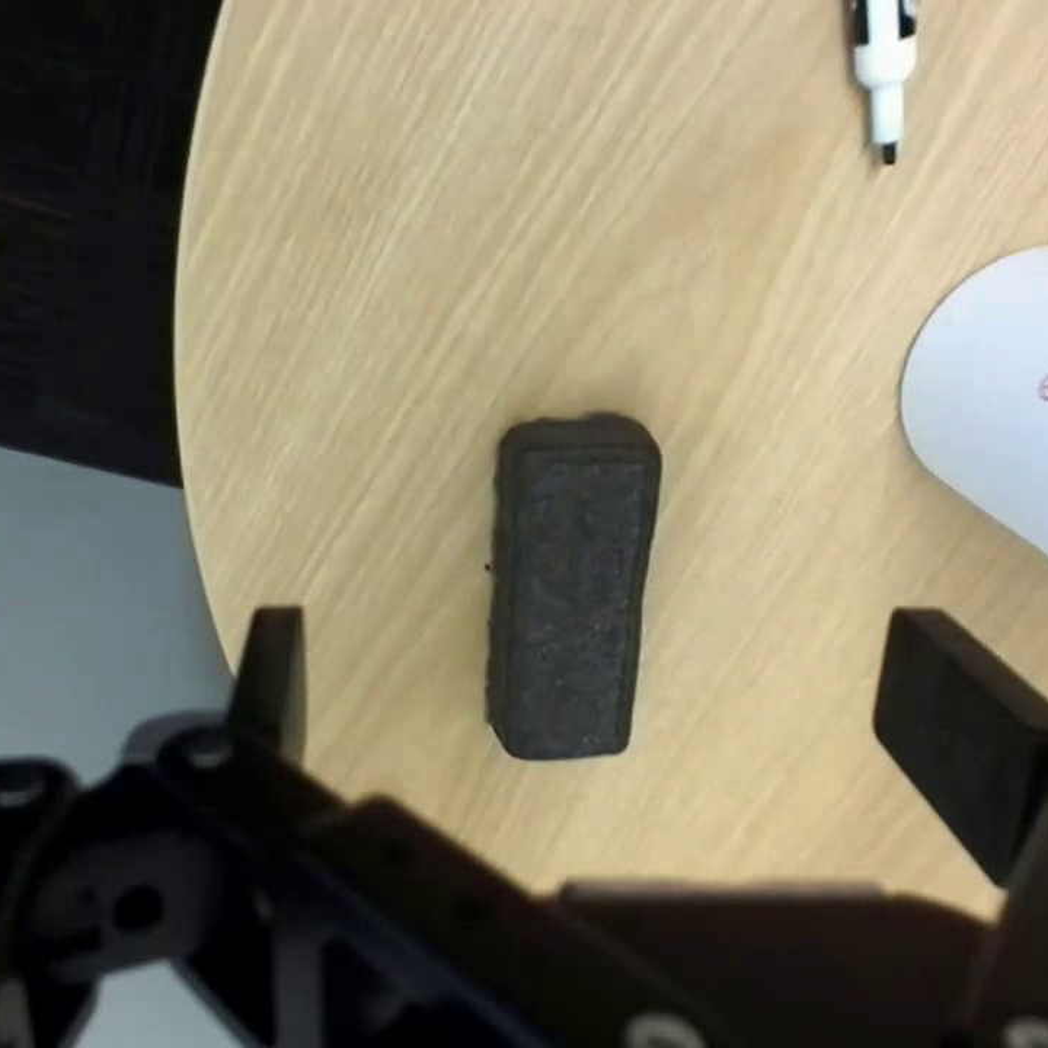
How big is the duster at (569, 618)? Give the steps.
Physical span: about 12.4 cm
Edges: (563, 759), (580, 417)
Span in pixels = sqrt((580 - 563)^2 + (759 - 417)^2) = 342 px
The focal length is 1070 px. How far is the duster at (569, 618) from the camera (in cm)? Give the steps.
Distance = focal length * physical span / span in pixels = 1070 * 12.4 / 342 = 38.8 cm
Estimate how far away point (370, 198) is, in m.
0.33
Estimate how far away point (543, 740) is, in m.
0.38
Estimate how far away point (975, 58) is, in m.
0.33
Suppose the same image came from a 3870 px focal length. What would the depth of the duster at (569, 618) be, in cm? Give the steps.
Distance = focal length * physical span / span in pixels = 3870 * 12.4 / 342 = 140.3 cm
